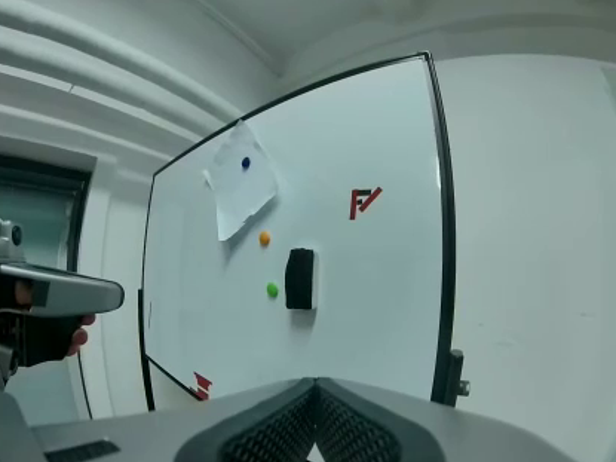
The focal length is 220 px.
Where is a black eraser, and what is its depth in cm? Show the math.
Location: (300, 271)
Edges: (301, 248), (301, 309)
Apparent size = 309 - 248 = 61 px
Physical size ~ 11.2 cm
Depth = focal length * physical size / apparent size = 220 * 11.2 / 61 = 40.4 cm
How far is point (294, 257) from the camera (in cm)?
42.0
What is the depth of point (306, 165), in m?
0.461
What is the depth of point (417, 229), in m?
0.339
